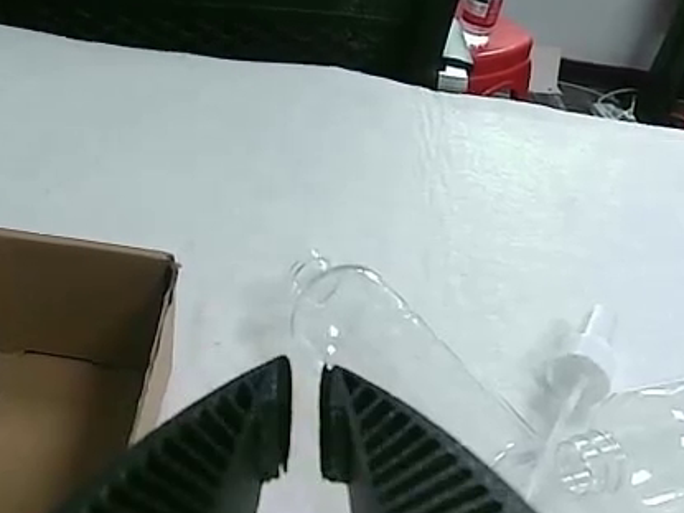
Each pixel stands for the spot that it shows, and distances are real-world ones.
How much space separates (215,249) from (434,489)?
23.3cm

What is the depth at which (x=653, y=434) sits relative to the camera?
0.904ft

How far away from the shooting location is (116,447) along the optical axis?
23.2 centimetres

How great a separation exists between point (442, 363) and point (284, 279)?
7.4 cm

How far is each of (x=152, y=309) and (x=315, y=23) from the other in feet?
1.358

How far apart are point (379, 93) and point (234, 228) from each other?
0.165 metres

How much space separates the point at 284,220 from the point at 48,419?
0.143 meters

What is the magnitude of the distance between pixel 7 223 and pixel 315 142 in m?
0.160

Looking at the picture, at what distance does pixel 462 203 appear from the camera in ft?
1.228

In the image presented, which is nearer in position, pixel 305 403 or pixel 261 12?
pixel 305 403

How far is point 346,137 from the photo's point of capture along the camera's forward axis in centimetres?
40.6

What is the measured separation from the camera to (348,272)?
320 millimetres

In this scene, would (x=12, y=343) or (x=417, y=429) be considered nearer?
(x=417, y=429)

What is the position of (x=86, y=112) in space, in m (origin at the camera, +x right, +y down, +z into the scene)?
(-0.132, -0.074, 0.386)

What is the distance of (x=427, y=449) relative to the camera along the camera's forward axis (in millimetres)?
107

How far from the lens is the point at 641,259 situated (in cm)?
36.0

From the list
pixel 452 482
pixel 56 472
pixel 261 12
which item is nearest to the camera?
pixel 452 482

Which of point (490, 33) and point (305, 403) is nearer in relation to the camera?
point (305, 403)

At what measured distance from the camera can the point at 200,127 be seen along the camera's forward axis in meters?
0.391

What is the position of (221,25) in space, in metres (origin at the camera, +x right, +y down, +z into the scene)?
(-0.096, -0.184, 0.594)

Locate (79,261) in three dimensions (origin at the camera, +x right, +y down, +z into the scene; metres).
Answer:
(-0.080, 0.002, 0.226)

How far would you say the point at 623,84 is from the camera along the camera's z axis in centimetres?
211.3

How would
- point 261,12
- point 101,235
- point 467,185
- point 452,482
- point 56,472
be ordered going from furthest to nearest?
point 261,12, point 467,185, point 101,235, point 56,472, point 452,482
